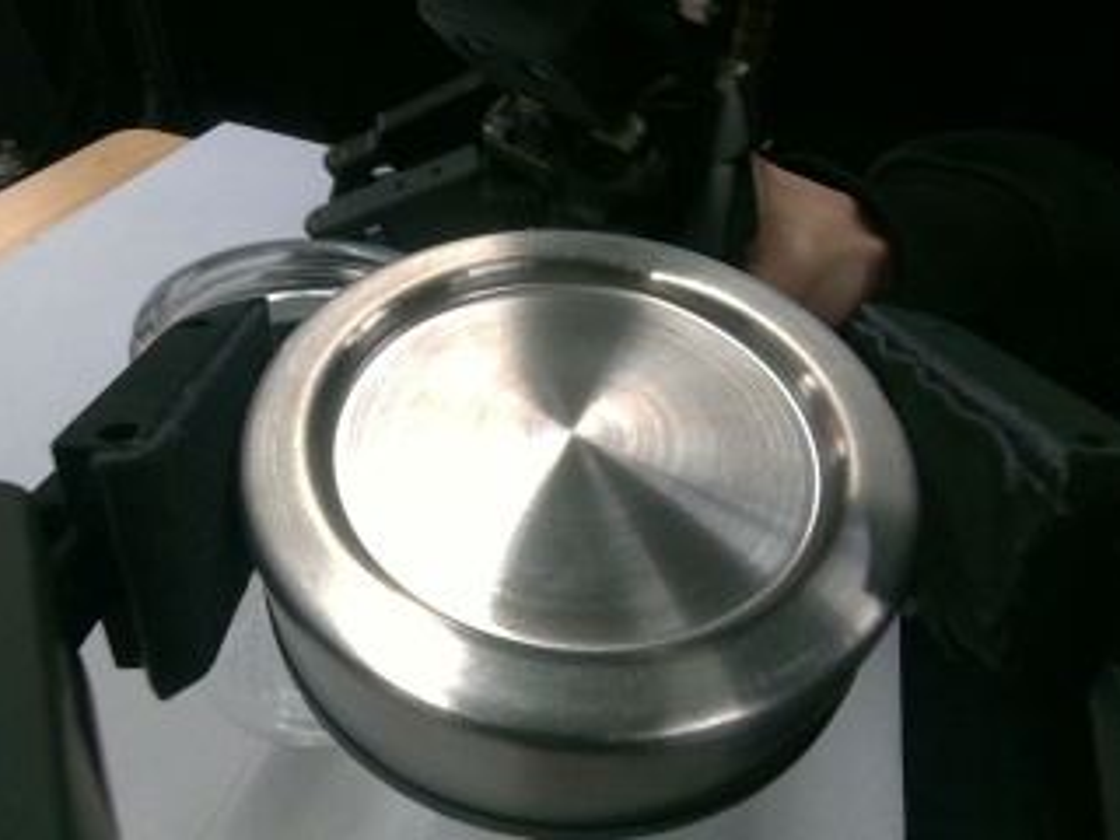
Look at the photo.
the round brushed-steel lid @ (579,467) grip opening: 72 mm.
